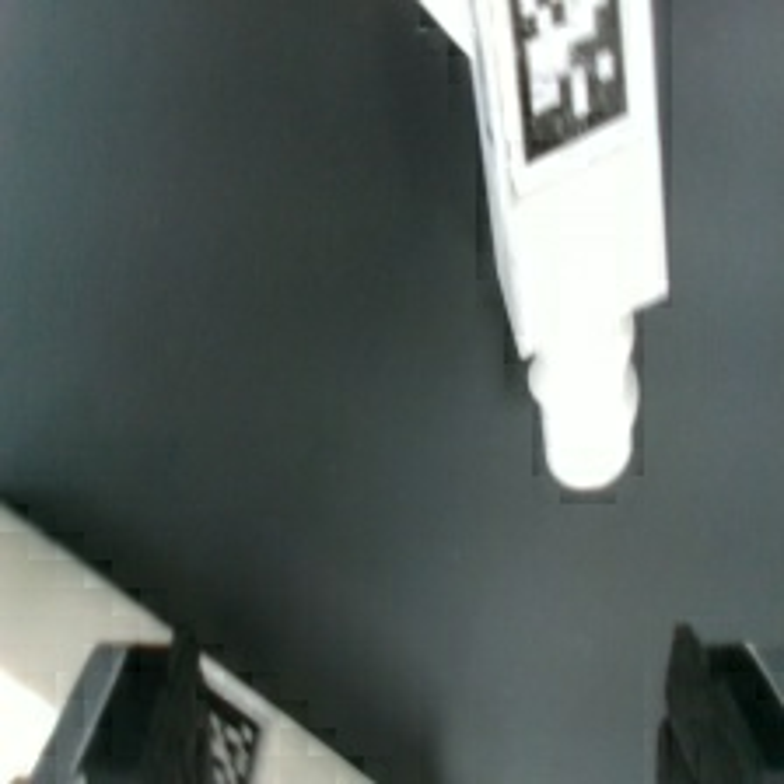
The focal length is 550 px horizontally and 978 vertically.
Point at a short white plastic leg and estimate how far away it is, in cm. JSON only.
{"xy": [582, 383], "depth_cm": 13.1}
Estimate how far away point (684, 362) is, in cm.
15.1
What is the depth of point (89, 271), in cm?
14.5
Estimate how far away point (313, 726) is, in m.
0.181
